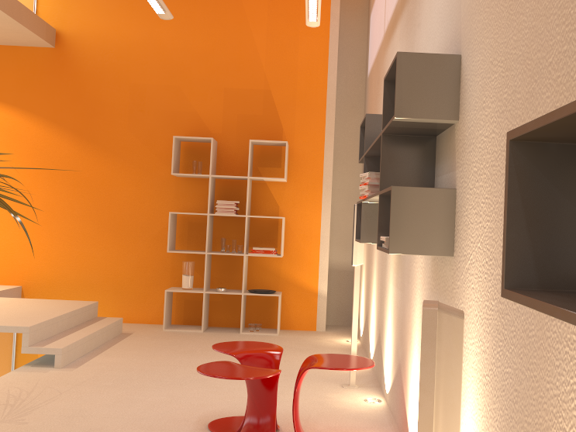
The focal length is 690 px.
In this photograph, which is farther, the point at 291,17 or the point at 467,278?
the point at 291,17

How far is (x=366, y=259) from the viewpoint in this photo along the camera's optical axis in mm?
6681

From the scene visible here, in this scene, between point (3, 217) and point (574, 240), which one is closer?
point (574, 240)

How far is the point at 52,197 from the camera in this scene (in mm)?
7590

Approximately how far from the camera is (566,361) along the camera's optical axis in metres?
1.45

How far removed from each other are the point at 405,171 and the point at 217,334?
14.2 ft

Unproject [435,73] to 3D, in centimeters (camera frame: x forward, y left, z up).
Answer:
(264, -57, 56)

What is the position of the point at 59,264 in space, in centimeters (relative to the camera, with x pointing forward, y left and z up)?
(758, 246, -52)

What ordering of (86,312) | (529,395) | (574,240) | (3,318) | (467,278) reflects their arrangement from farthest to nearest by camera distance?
1. (86,312)
2. (3,318)
3. (467,278)
4. (529,395)
5. (574,240)

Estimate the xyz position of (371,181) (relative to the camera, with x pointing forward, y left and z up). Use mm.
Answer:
(3795, -465, 194)

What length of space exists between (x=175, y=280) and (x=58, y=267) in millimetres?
1265

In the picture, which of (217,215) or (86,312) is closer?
(86,312)

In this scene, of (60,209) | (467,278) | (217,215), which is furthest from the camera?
(60,209)

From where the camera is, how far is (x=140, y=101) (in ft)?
24.8

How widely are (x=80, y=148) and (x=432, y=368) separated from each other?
270 inches

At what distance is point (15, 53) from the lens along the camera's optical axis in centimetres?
762

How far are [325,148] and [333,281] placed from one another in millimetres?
1574

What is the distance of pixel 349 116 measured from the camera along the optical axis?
26.2 ft

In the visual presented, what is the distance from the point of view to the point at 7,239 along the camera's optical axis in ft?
24.9

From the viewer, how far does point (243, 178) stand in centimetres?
727

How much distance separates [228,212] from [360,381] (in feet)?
8.62

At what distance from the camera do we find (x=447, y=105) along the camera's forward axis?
264 cm

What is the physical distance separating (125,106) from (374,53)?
279 cm
